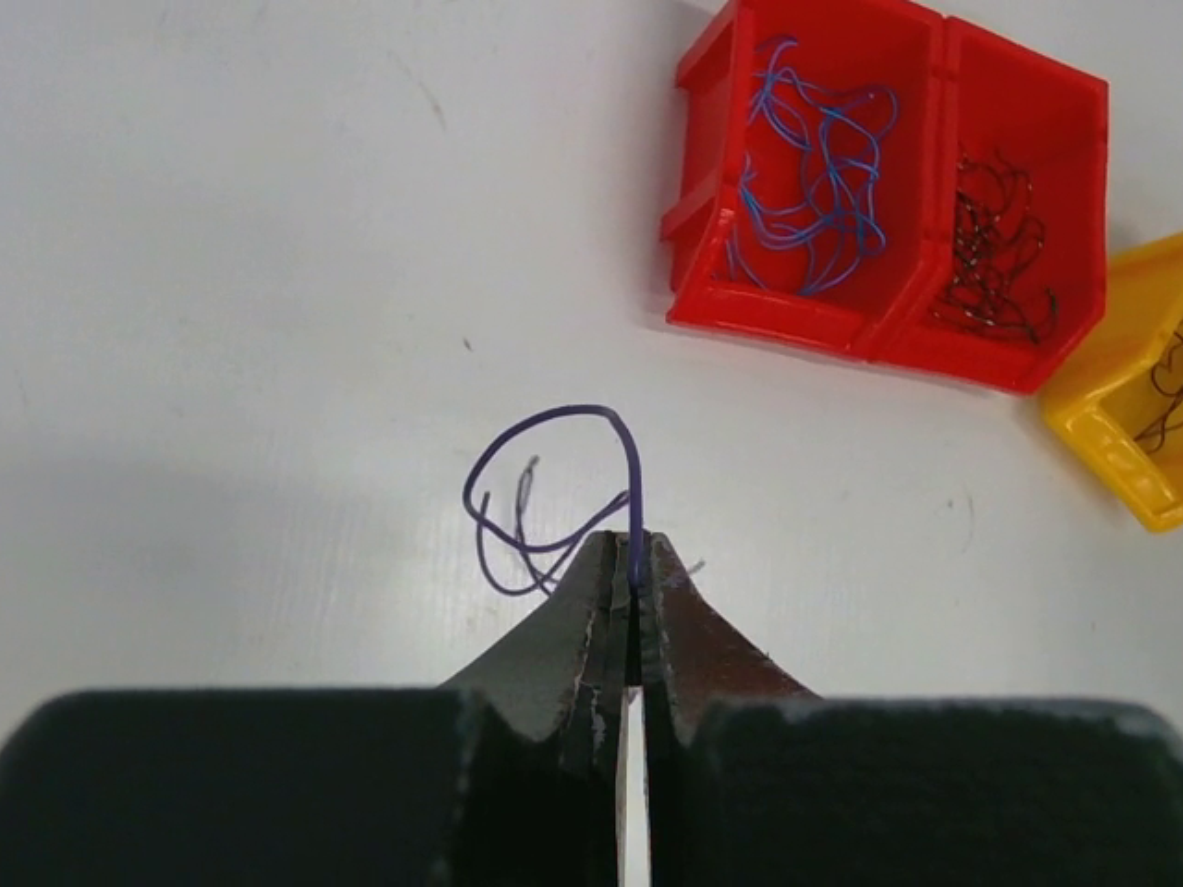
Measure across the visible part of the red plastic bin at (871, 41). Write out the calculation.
Physical span ≈ 13.7 cm
Opposite edges: (682, 179), (952, 179)
Apparent span = 952 - 682 = 270 px
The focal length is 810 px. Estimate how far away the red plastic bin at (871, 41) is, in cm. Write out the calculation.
Distance = focal length * physical span / apparent span = 810 * 13.7 / 270 = 41.1 cm
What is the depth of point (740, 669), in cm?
8.3
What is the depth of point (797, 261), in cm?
46.2
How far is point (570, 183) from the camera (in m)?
0.42
